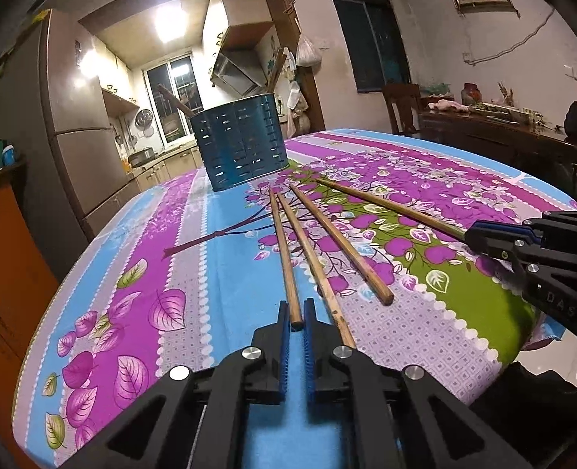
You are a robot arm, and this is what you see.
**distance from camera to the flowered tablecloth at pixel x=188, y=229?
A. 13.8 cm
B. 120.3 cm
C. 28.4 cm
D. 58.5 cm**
C

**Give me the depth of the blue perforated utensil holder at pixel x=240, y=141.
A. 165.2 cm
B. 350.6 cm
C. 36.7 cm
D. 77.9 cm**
C

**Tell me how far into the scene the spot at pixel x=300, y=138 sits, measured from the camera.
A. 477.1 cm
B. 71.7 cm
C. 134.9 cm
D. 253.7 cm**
B

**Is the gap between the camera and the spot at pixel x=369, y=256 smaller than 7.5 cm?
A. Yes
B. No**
B

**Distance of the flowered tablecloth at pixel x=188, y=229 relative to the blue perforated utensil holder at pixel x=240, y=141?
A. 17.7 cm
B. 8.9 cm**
A

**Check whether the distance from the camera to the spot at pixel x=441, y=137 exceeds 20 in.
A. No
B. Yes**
B

